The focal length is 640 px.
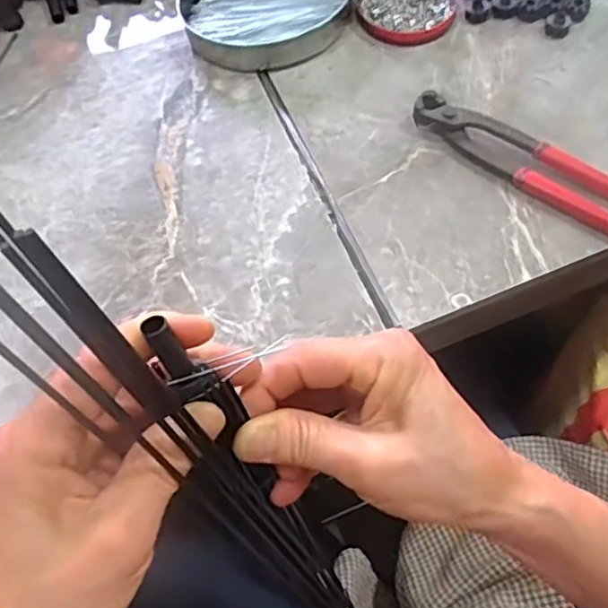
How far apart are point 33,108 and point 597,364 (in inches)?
21.67

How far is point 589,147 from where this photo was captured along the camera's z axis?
1.482 feet

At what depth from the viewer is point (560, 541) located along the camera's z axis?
260mm

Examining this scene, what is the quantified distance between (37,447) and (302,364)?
0.103 metres

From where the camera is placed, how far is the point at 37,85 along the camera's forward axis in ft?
1.723

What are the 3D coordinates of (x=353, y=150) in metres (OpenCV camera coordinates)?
(0.037, -0.111, 0.474)

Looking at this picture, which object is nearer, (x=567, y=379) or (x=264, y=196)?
(x=264, y=196)

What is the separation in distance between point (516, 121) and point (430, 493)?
32.3cm

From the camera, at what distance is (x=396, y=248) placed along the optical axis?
1.411 feet

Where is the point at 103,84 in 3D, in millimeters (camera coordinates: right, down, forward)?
(-152, -167, 521)

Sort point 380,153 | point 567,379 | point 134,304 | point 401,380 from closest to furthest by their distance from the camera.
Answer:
point 401,380, point 134,304, point 380,153, point 567,379

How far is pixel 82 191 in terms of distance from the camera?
47.2 centimetres

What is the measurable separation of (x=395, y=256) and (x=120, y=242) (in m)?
0.186

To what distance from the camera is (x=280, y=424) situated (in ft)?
0.863

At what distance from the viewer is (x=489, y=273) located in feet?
1.358

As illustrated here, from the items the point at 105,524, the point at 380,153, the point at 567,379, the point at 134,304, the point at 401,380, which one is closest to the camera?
the point at 105,524

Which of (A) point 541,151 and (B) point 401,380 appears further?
(A) point 541,151

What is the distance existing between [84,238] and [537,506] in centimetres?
34.0

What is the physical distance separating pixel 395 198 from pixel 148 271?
175mm

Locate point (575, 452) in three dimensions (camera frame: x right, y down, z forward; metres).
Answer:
(0.262, 0.143, 0.587)

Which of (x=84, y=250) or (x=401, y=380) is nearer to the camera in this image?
(x=401, y=380)

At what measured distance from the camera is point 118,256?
445 millimetres

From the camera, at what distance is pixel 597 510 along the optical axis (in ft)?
0.883
